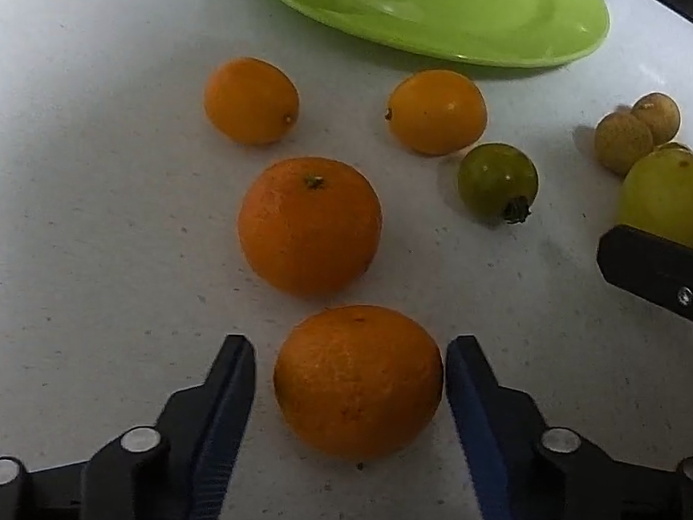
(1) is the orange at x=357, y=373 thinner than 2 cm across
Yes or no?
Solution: no
